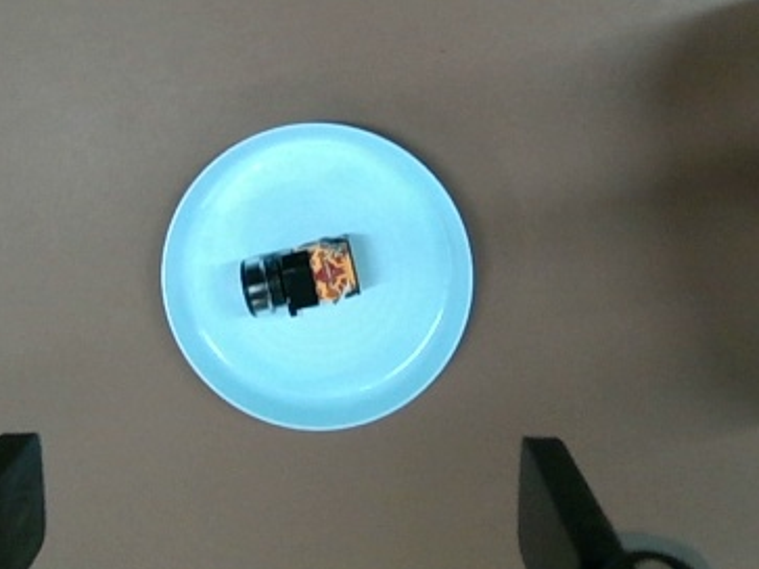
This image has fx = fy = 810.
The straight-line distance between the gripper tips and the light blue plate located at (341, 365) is 339 millimeters.
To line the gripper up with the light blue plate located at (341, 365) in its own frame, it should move 15 millimeters to the right and 84 millimeters down.
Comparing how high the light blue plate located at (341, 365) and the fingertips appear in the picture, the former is higher.
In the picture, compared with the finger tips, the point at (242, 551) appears lower.
